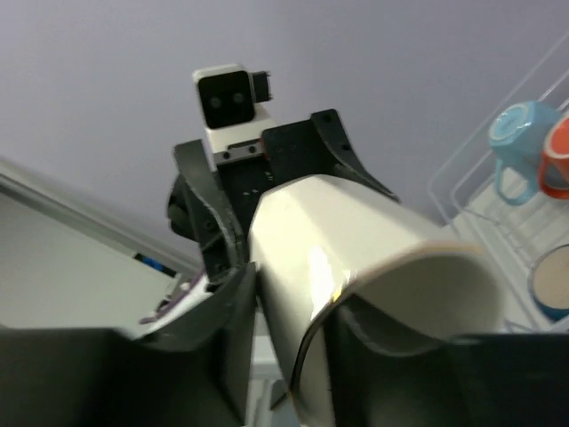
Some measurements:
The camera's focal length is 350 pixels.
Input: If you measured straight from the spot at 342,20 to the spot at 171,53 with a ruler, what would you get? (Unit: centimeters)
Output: The actual distance between the spot at 342,20 and the spot at 171,53 is close to 27.7 centimeters.
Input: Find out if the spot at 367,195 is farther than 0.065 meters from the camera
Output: yes
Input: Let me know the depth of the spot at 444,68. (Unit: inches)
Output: In this image, the depth of the spot at 444,68 is roughly 21.3 inches.
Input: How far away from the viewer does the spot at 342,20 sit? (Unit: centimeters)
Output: The estimated depth of the spot at 342,20 from the camera is 51.8 centimeters.
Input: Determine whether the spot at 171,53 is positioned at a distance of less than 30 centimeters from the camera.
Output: no
